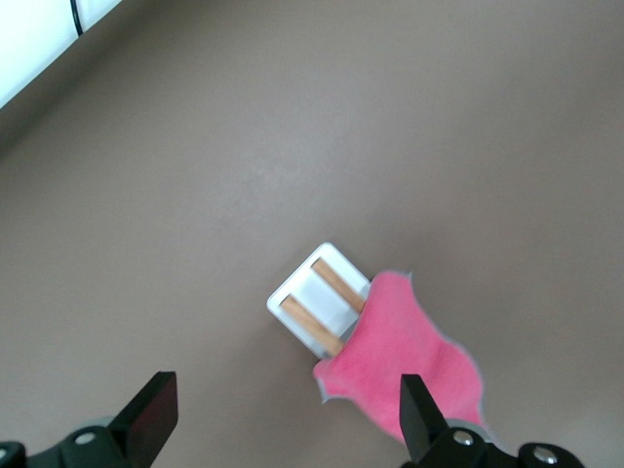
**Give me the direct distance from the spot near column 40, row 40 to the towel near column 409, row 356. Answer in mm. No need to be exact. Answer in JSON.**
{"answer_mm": 511}

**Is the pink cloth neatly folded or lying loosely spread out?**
Loosely spread out

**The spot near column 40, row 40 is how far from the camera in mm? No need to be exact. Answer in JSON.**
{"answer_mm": 411}

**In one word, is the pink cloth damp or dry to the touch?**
I can't tell from the photo.

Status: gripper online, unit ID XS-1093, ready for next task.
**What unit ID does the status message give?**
XS-1093

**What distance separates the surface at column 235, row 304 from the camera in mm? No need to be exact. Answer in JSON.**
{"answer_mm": 450}

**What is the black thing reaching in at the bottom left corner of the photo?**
It is one of the gripper's fingers.

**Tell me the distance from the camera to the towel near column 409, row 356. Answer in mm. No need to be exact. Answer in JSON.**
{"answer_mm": 349}

